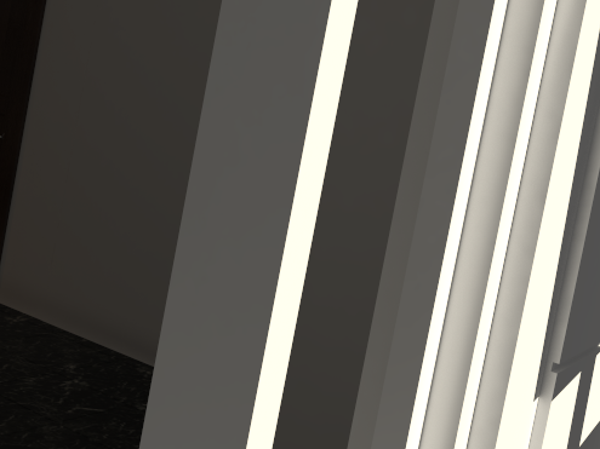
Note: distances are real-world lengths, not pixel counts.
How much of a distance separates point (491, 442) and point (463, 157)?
0.53 metres

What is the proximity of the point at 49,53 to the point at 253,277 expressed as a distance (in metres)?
4.83

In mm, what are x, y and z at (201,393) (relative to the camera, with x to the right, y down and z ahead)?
(-121, 206, 1331)

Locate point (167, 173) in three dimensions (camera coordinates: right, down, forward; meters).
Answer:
(-0.67, -0.26, 5.41)

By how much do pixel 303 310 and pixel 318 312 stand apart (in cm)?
6

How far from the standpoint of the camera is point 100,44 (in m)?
5.63

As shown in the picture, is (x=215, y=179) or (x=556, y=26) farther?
(x=556, y=26)

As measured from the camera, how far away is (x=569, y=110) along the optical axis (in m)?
1.94

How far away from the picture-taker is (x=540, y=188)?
6.35ft

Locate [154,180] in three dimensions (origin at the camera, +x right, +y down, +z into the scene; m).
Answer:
(-0.75, -0.22, 5.45)

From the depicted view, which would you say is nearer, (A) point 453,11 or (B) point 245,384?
(B) point 245,384

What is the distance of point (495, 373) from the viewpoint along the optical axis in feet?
6.53

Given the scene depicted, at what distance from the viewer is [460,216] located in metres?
1.91

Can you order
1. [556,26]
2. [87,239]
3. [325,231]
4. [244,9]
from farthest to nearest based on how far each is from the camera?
[87,239]
[325,231]
[556,26]
[244,9]

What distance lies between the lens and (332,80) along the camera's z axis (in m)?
1.27

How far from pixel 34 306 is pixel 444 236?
14.4 feet

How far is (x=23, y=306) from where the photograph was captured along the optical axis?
234 inches

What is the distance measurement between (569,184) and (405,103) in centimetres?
158

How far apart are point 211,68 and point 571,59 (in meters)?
0.84

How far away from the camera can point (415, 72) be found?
11.7ft

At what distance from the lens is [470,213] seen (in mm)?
1929

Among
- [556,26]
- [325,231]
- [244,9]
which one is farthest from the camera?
[325,231]

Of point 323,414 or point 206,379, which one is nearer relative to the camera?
point 206,379
